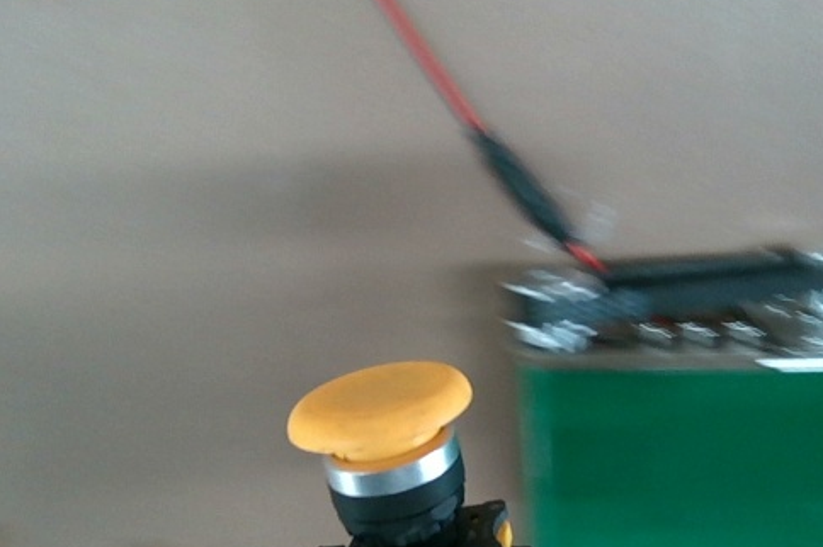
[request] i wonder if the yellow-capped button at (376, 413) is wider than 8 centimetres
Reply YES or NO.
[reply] NO.
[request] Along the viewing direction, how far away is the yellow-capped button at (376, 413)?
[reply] 12.9 centimetres.
